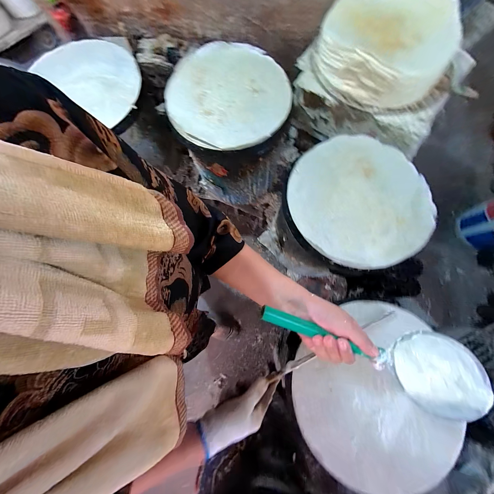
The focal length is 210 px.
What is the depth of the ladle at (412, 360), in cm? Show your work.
Edge pixels: (265, 306), (474, 422)
Physical span: about 34.0 cm
Span in pixels = sqrt((474 - 265)^2 + (422 - 306)^2) = 239 px
Distance from the camera = focal length * physical span / span in pixels = 210 * 34.0 / 239 = 29.9 cm
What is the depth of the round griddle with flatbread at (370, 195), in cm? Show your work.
Edge pixels: (287, 205), (435, 206)
Physical span: about 41.2 cm
Span in pixels = sqrt((435 - 287)^2 + (206 - 205)^2) = 148 px
Distance from the camera = focal length * physical span / span in pixels = 210 * 41.2 / 148 = 58.5 cm
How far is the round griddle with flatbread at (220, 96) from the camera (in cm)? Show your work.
Edge pixels: (164, 96), (292, 96)
Physical span: about 41.8 cm
Span in pixels = 292 - 164 = 128 px
Distance from the camera = focal length * physical span / span in pixels = 210 * 41.8 / 128 = 68.6 cm
